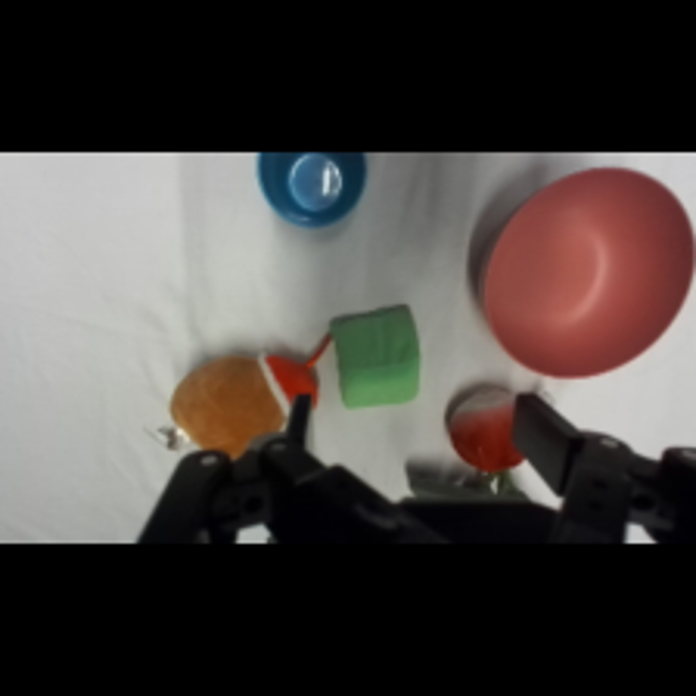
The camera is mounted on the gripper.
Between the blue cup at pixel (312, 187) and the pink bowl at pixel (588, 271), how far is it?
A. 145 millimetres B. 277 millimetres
B.
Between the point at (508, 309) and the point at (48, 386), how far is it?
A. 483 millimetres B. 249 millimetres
A.
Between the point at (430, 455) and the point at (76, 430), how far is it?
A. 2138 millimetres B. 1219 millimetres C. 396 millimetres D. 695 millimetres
C.
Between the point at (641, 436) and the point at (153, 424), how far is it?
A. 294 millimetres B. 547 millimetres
B.
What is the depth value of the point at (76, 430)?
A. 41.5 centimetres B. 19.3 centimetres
A.
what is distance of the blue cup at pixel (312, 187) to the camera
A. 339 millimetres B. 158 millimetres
A.
